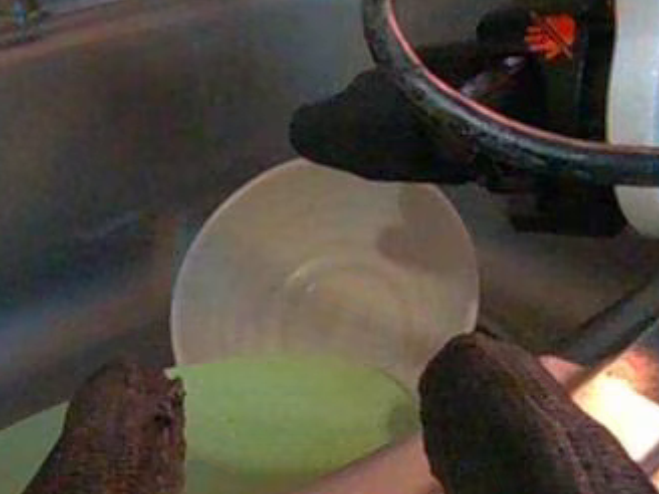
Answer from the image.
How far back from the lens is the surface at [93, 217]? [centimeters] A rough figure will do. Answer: 49
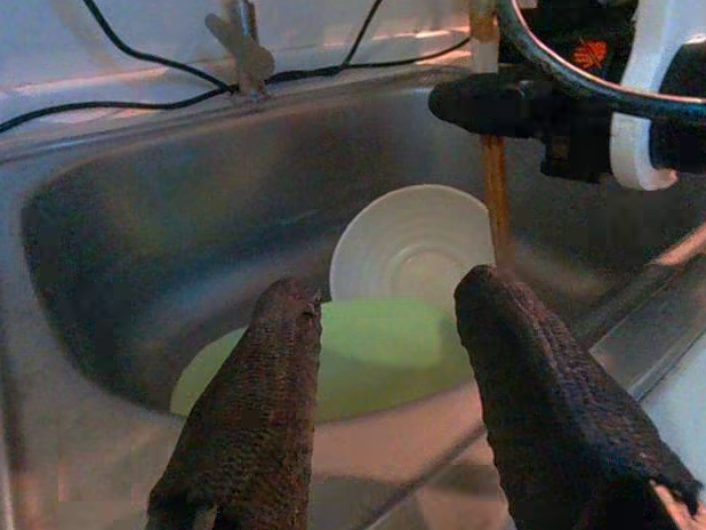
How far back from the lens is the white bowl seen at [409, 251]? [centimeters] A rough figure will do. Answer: 45
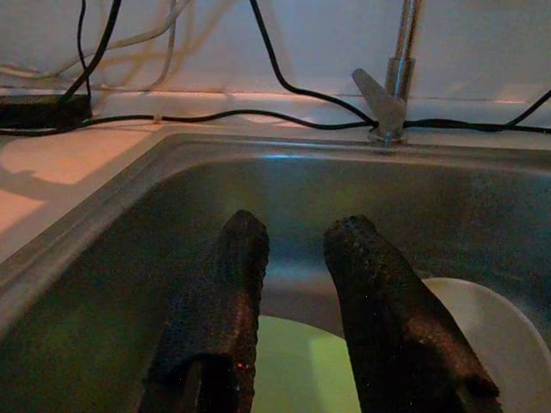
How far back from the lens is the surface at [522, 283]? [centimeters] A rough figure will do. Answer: 38
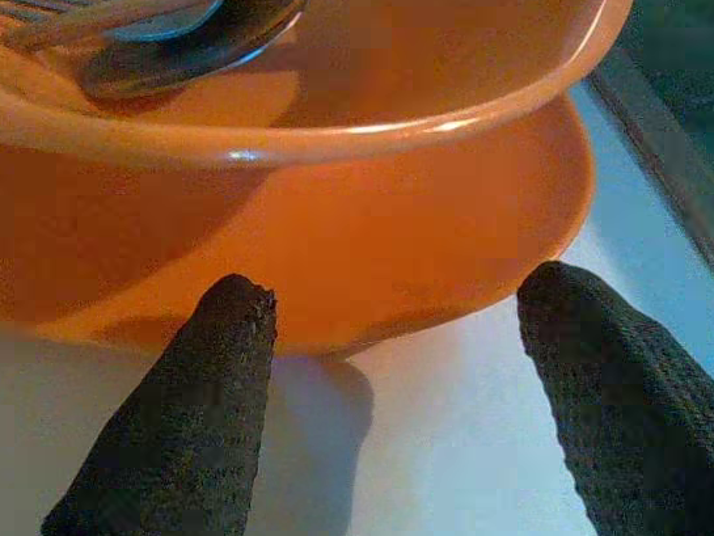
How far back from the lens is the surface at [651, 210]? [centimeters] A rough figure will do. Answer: 20
